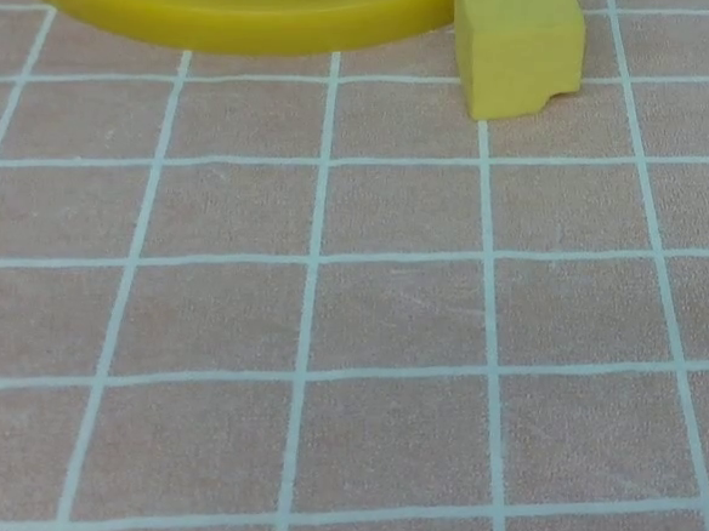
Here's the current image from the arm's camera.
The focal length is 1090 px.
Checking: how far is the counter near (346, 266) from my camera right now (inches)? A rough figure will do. Around 12 inches.
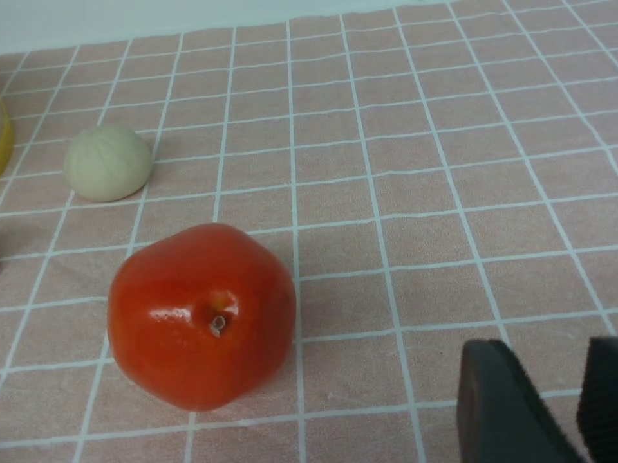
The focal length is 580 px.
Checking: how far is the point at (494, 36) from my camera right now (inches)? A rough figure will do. Around 19 inches.
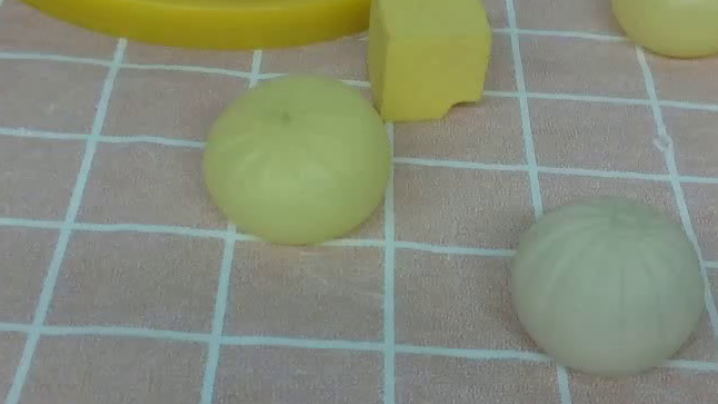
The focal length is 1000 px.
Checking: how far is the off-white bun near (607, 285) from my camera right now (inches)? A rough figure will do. Around 11 inches.
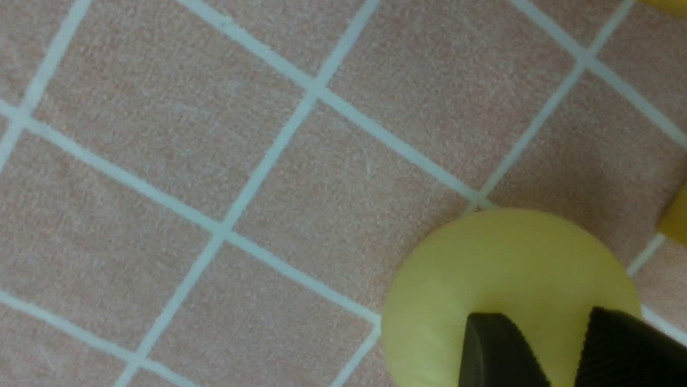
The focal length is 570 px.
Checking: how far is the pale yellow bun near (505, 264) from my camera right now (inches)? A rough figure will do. Around 5 inches.
